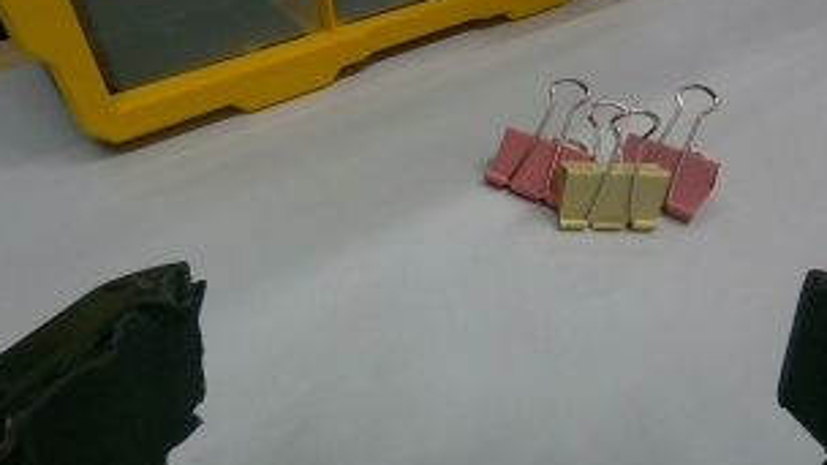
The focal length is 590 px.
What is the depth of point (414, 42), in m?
0.371
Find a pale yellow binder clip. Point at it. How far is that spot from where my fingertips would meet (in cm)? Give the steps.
Where the fingertips would meet: at (485, 306), depth: about 11.4 cm
Pale yellow binder clip: at (613, 191), depth: about 24.4 cm
Forward = object depth - fingertip depth = 24.4 - 11.4 = 13.0 cm
Right of the fingertips: about 6.4 cm
Down from the fingertips: about -3.9 cm
Distance = sqrt(forward^2 + right^2 + down^2) = sqrt(13.0^2 + 6.4^2 + (-3.9)^2) = 15.0 cm
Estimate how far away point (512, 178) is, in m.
0.266
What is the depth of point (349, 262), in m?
0.238
